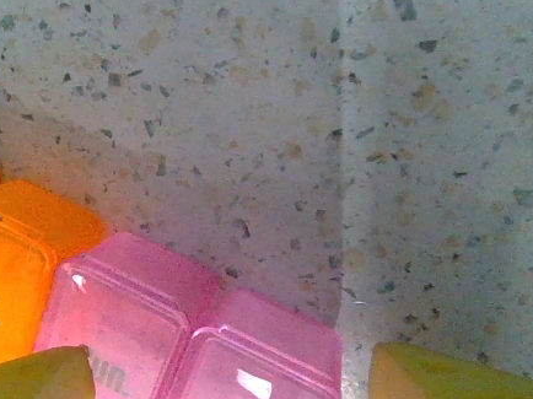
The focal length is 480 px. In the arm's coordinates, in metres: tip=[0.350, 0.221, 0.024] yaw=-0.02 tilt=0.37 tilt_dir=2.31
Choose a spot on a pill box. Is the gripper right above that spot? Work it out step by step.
Pill box: pixel (127, 300)
Where the gripper would land: (227, 367)
Gap right in the image ≈ -0.017 m
Gap up in the image ≈ 0.016 m
Image right, in the arm's axes = (cos(yaw), sin(yaw)) = (cos(-0.02), sin(-0.02)) = (1.000, -0.020)
Image up, in the arm's axes = (-sin(yaw), cos(yaw)) = (0.020, 1.000)
Move = gap right × image right + gap up × image up = -0.017 × (1.000, -0.020) + 0.016 × (0.020, 1.000) = (-0.017, 0.016) m
Target = tip + move = (0.350, 0.221) + (-0.017, 0.016) = (0.333, 0.237) m
Length of the move = √((-0.017)² + 0.016²) = 0.023 m
Lined up (within 0.02 m)? 0.023 ≥ 0.02, so no
